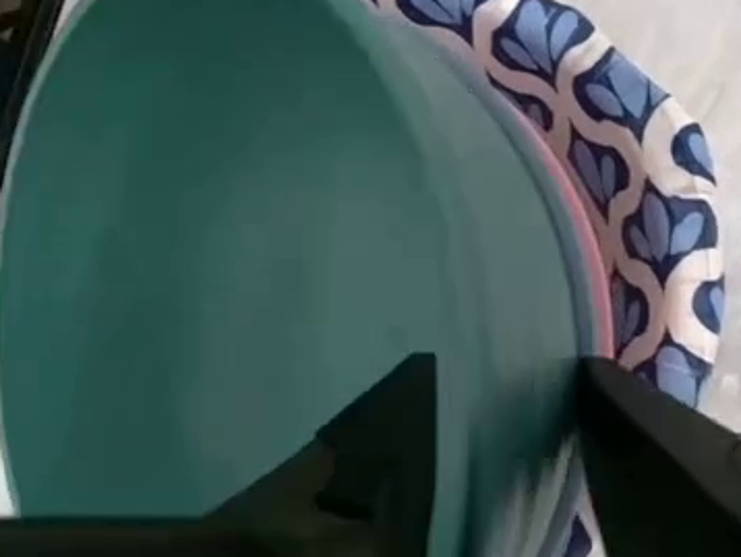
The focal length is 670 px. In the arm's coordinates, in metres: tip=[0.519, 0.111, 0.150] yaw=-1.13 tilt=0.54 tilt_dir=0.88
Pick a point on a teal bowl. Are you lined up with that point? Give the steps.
Teal bowl: pixel (249, 249)
Where the gripper would land: (499, 383)
Offset right in the image ≈ -0.073 m
Offset up in the image ≈ 0.032 m
Image right, in the arm's axes = (cos(yaw), sin(yaw)) = (cos(-1.13), sin(-1.13)) = (0.427, -0.904)
Image up, in the arm's axes = (-sin(yaw), cos(yaw)) = (0.904, 0.427)
Move = offset right * image right + offset up * image up = -0.073 * (0.427, -0.904) + 0.032 * (0.904, 0.427) = (-0.002, 0.080) m
Target = tip + move = (0.519, 0.111) + (-0.002, 0.080) = (0.517, 0.191) m
Length of the move = sqrt((-0.002)^2 + 0.080^2) = 0.080 m
Lined up (within 0.02 m)? 0.080 >= 0.02, so no
